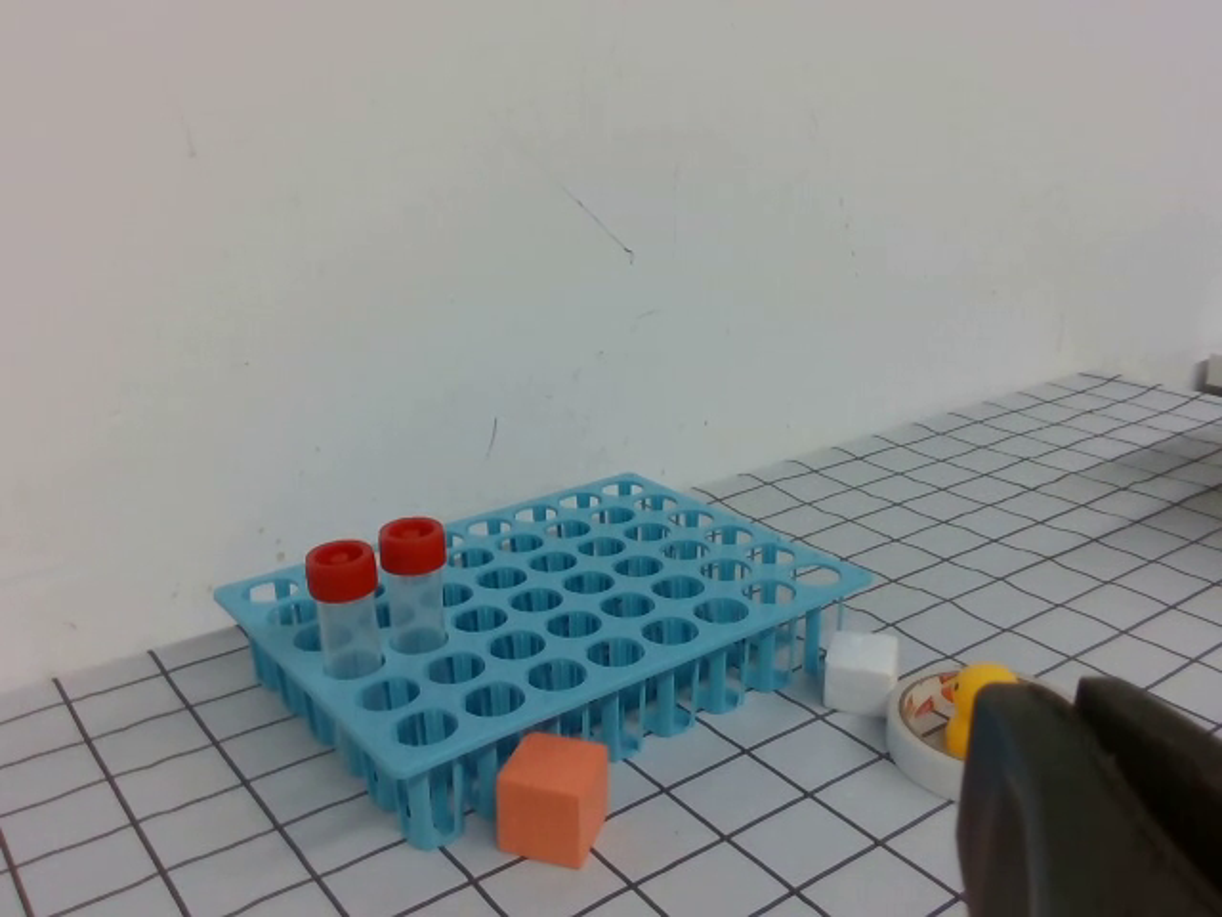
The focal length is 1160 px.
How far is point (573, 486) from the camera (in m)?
0.82
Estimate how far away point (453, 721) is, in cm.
48.3
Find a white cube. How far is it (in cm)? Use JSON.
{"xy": [863, 660], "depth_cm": 59.0}
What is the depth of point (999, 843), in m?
0.10
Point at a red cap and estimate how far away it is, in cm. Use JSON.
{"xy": [409, 543], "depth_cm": 51.3}
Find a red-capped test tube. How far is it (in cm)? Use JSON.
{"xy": [340, 568], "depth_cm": 49.1}
